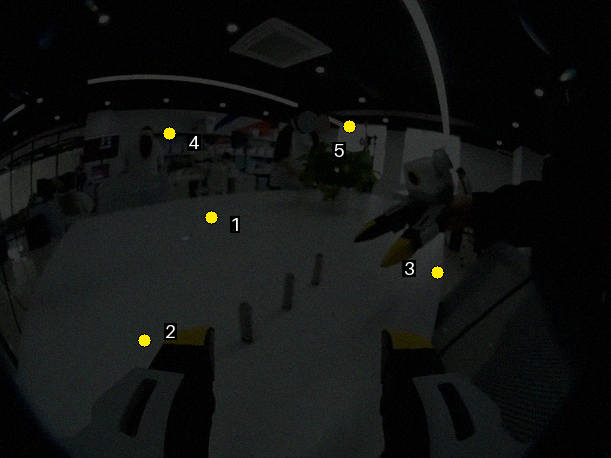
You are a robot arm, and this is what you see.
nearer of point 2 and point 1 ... point 2
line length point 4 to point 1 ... 17.0 feet
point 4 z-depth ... 12.9 feet
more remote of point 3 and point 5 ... point 5
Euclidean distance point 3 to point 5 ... 19.0 feet
